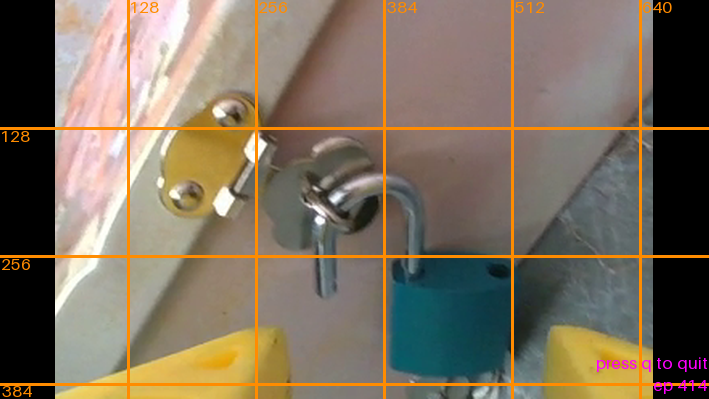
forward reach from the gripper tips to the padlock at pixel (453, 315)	0.8 inches
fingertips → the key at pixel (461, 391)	2.0 inches
